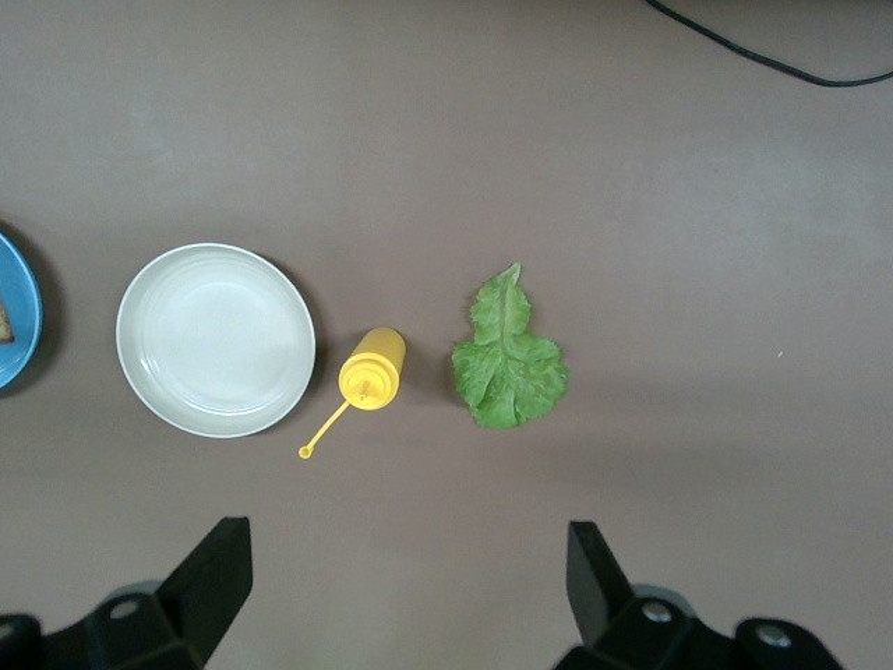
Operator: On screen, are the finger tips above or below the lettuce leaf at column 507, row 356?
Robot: The finger tips appear below the lettuce leaf at column 507, row 356 in the photo.
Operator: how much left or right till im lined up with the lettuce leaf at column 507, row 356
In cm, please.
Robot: It's 7.3 centimeters to the right.
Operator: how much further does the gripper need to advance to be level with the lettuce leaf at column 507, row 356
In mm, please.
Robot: I'd say 392 millimeters.
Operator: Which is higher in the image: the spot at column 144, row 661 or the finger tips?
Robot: In the image, the finger tips appear higher than the spot at column 144, row 661.
